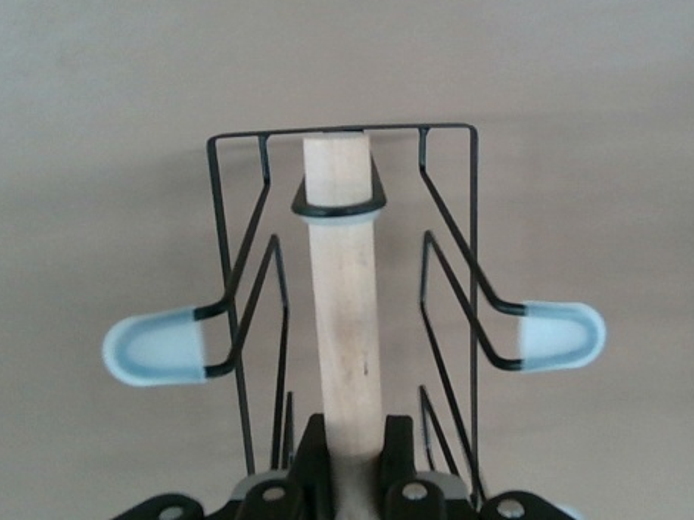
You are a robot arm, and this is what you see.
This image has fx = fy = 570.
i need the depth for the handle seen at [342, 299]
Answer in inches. about 4.9 inches
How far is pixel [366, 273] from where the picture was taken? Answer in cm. about 12.3 centimeters
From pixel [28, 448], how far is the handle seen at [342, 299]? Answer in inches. about 17.8 inches
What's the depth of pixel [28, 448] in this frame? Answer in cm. about 47.7 centimeters
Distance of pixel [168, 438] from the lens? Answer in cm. about 46.2 centimeters
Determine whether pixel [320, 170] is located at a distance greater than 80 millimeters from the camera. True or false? true
